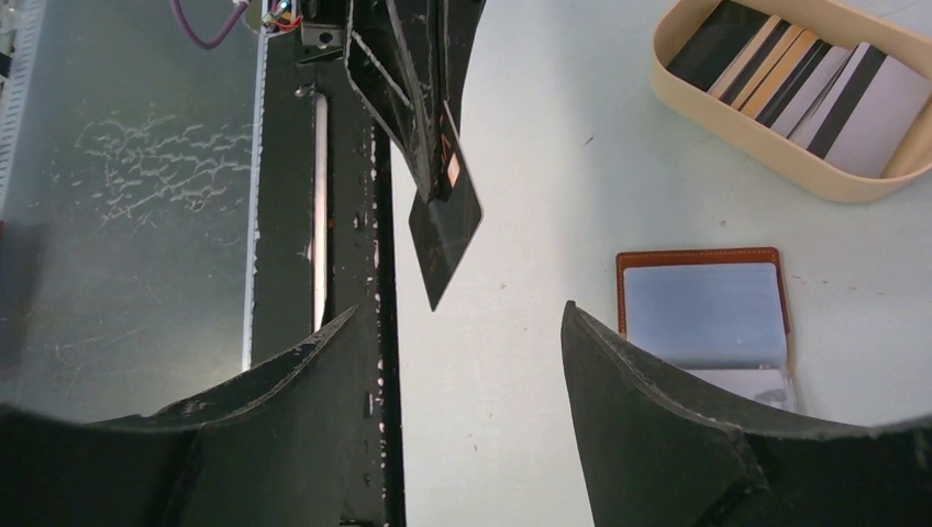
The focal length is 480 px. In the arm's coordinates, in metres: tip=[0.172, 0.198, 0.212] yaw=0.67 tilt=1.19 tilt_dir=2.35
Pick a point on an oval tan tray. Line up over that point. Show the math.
Oval tan tray: pixel (845, 27)
Where the gripper would land: (538, 366)
Offset right in the picture: about 0.216 m
Offset up in the picture: about 0.212 m
Picture right, in the arm's axes = (cos(yaw), sin(yaw)) = (cos(0.67), sin(0.67)) = (0.784, 0.621)
Picture up, in the arm's axes = (-sin(yaw), cos(yaw)) = (-0.621, 0.784)
Move = offset right * picture right + offset up * picture up = 0.216 * (0.784, 0.621) + 0.212 * (-0.621, 0.784) = (0.038, 0.300) m
Goal = tip + move = (0.172, 0.198) + (0.038, 0.300) = (0.210, 0.498) m
Distance to move = sqrt(0.038^2 + 0.300^2) = 0.302 m
Already lined up (within 0.02 m)? 0.302 >= 0.02, so no
